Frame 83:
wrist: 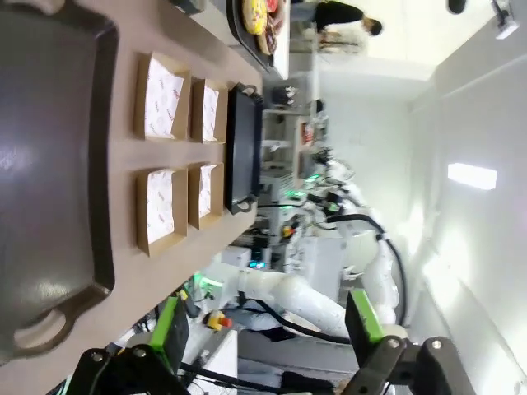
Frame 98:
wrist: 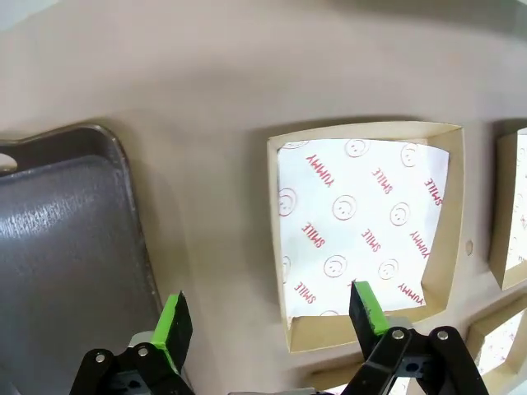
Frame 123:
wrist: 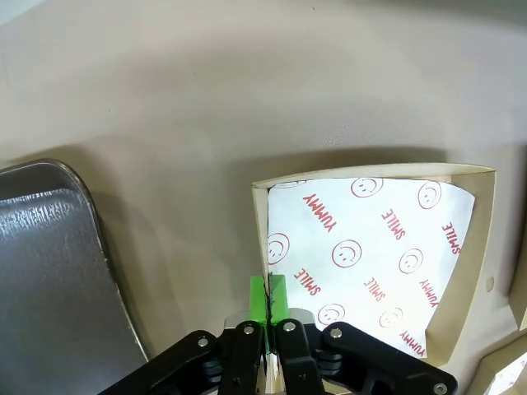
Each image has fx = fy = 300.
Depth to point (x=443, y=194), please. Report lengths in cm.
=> 15.1 centimeters
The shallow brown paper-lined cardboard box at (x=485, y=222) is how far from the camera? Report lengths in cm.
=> 14.3 centimeters
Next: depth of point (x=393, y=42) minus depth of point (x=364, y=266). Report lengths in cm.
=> -2.7 centimeters
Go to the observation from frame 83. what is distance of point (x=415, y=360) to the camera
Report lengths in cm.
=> 8.5 centimeters
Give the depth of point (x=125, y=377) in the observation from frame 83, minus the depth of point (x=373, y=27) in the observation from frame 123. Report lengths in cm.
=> -5.1 centimeters
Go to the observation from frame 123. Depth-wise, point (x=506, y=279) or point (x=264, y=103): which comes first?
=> Point (x=264, y=103)
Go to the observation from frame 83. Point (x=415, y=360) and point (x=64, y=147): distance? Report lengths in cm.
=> 39.3 centimeters
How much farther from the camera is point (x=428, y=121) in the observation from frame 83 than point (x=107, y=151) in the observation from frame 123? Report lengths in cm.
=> 402.4 centimeters
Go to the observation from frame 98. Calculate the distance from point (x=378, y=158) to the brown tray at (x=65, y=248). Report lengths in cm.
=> 23.3 centimeters
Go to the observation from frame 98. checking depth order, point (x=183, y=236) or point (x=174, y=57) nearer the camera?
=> Point (x=174, y=57)
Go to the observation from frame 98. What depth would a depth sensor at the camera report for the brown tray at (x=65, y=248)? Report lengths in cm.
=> 18.5 centimeters
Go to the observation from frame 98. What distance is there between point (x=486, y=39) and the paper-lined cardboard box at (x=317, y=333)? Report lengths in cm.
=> 28.4 centimeters
